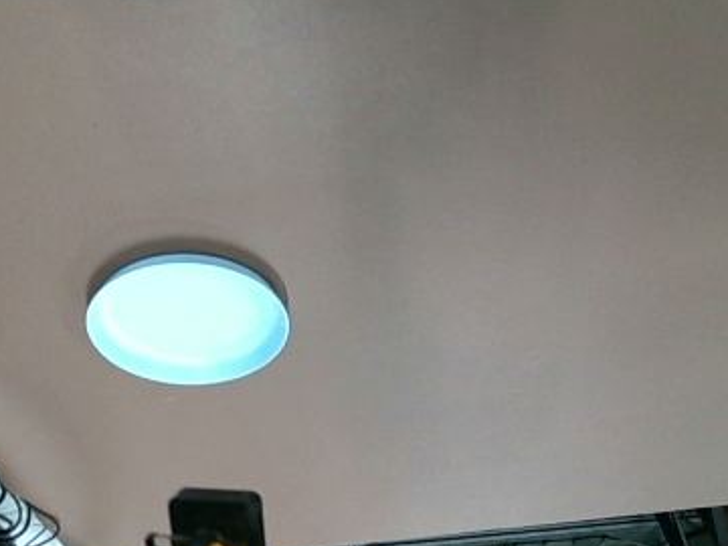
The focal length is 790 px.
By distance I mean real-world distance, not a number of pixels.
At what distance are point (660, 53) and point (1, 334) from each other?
0.608 metres

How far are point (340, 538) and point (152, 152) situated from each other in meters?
0.808

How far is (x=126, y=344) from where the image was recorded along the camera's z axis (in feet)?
2.451

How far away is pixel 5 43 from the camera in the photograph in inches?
19.64

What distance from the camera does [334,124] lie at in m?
0.583

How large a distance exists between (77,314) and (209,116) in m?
0.266

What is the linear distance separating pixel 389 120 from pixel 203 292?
0.238 metres

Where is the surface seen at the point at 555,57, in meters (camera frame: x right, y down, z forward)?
(0.128, -0.145, 0.563)

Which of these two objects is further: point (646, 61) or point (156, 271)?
point (156, 271)

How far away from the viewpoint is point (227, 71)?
0.537 m

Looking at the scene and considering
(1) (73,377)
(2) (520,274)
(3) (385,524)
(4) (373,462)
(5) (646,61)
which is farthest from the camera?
(3) (385,524)

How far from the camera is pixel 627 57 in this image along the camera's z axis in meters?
0.569

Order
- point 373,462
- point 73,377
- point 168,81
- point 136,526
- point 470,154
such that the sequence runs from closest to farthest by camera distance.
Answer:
point 168,81 < point 470,154 < point 73,377 < point 373,462 < point 136,526

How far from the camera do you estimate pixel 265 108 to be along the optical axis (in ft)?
1.850

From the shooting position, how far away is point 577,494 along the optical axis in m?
1.151

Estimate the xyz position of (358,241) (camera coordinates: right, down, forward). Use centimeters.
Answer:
(-0.6, -2.6, 68.2)

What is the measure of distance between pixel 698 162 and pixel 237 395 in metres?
0.498

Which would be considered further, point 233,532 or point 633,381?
point 633,381

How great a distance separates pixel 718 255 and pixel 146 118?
1.712ft

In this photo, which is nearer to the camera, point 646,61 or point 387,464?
point 646,61

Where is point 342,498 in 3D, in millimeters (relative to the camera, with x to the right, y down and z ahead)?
(-30, 319, 1085)

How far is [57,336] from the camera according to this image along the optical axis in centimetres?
73.5

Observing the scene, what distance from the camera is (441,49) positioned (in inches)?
21.45
